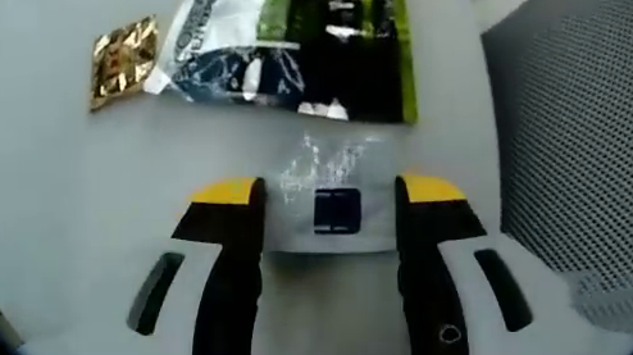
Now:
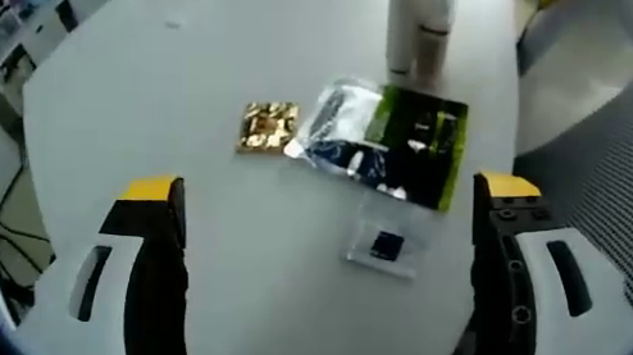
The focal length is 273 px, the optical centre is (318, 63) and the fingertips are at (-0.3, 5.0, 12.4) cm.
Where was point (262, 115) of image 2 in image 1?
[113, 47]
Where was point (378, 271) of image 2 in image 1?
[338, 256]
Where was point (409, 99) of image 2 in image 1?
out of view
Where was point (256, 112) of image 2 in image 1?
[106, 44]
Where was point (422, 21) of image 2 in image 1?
out of view
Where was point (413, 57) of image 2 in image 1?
out of view
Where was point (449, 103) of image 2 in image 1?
out of view
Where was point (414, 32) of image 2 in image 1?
out of view
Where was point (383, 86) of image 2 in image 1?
out of view
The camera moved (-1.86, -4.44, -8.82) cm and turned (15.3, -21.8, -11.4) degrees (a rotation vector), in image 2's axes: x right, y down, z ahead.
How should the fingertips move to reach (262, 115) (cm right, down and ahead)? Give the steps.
Same point in image 1: (113, 47)
Lens distortion: too large to triangulate
Depth by eye ≈ 29.4 cm
Right of the camera ≈ -6.2 cm
Down from the camera ≈ 5.8 cm
From the fingertips = (right, down, depth) − fingertips = (-6.2, 5.8, 29.4) − (-0.3, 5.0, 12.4) = (-5.9, 0.8, 17.0) cm
Between the fingers? no
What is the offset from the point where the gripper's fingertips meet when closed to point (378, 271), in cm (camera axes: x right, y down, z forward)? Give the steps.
Same point in image 1: (338, 256)
Lens distortion: too large to triangulate
Depth by eye ≈ 16.1 cm
Right of the camera ≈ 4.6 cm
Down from the camera ≈ 16.0 cm
From the fingertips = (right, down, depth) − fingertips = (4.6, 16.0, 16.1) − (-0.3, 5.0, 12.4) = (4.9, 11.0, 3.7) cm
Between the fingers? no
